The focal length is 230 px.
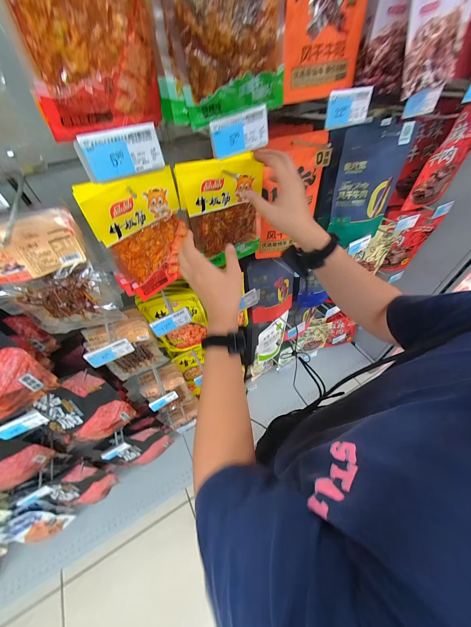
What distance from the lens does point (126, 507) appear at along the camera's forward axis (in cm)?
107.4

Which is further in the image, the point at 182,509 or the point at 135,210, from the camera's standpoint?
the point at 182,509

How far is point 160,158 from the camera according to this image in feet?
0.891

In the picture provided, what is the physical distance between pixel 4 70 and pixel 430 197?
1100 mm

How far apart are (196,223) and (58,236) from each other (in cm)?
22.2

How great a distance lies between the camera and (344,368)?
140.1 cm

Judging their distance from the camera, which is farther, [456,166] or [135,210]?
[456,166]

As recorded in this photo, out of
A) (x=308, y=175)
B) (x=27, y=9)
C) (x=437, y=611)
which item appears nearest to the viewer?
(x=437, y=611)

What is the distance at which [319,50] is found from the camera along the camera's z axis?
0.371 m

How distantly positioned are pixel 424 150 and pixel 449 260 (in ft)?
2.176

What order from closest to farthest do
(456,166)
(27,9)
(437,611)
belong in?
(437,611)
(27,9)
(456,166)

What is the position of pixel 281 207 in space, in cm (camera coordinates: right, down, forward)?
(7.8, -17.8, 38.4)

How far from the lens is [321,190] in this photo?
0.605 metres

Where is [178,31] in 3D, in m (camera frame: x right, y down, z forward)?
(-0.065, -0.319, 0.258)

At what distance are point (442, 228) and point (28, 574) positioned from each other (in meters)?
2.374

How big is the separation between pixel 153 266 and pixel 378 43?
541mm

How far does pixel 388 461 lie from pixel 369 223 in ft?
2.174

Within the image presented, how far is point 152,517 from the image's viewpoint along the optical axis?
1.111 meters

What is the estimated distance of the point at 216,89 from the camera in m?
0.310

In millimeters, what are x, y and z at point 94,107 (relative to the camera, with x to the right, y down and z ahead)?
(-165, -242, 268)

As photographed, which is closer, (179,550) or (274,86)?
(274,86)

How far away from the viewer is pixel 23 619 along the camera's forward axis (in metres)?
0.995

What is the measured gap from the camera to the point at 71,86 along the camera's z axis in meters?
0.244
